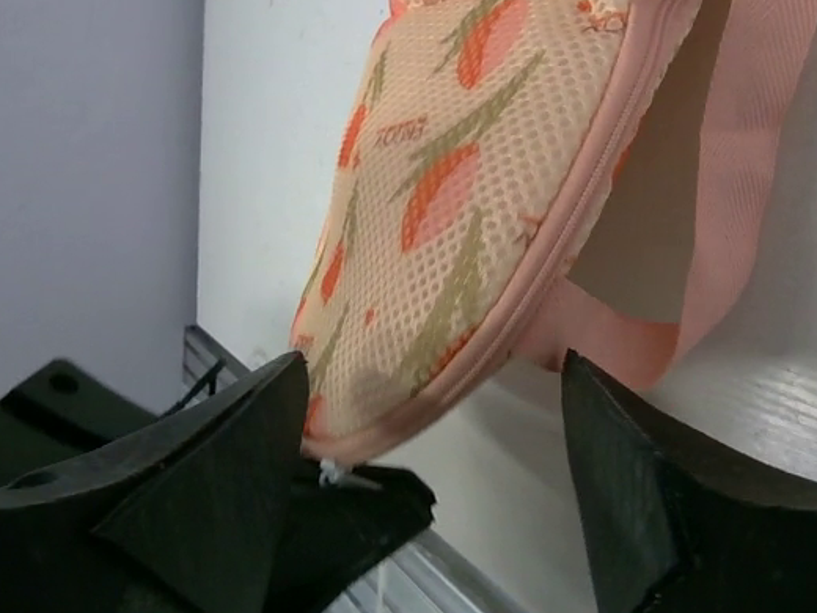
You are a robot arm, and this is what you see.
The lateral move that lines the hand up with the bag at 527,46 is one inch to the right.
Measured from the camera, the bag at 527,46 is six inches away.
